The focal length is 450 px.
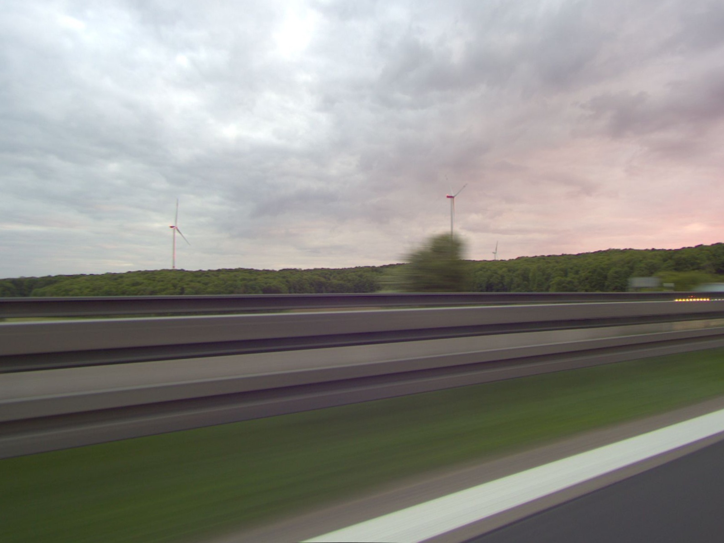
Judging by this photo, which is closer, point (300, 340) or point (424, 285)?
point (300, 340)

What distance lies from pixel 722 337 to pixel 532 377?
13.9 feet

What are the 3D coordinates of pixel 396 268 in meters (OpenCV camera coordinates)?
(2.20, -0.18, 28.22)

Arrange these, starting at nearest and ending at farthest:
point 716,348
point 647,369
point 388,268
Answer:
point 647,369 → point 716,348 → point 388,268

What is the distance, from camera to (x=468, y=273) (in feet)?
89.5

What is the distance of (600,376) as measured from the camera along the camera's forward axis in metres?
5.87

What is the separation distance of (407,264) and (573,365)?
873 inches

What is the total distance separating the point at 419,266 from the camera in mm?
27299

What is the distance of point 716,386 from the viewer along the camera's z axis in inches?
238

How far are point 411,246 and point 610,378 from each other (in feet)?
71.0

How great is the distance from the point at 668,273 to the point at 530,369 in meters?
50.7

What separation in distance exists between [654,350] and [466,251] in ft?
77.0

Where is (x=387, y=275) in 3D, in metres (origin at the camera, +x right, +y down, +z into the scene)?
(1.66, 0.26, 28.32)

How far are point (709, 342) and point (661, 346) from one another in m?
1.43

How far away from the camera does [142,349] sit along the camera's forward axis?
308 centimetres

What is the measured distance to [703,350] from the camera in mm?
8161

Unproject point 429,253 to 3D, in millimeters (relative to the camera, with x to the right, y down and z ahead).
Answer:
(4379, -1122, 28805)

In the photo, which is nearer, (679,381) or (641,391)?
(641,391)

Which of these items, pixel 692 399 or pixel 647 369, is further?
pixel 647 369

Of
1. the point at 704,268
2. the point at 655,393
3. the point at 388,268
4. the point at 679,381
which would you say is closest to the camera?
the point at 655,393

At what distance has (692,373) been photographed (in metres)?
6.69

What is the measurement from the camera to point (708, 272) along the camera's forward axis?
43.8 m

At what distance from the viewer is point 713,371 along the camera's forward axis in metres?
6.99
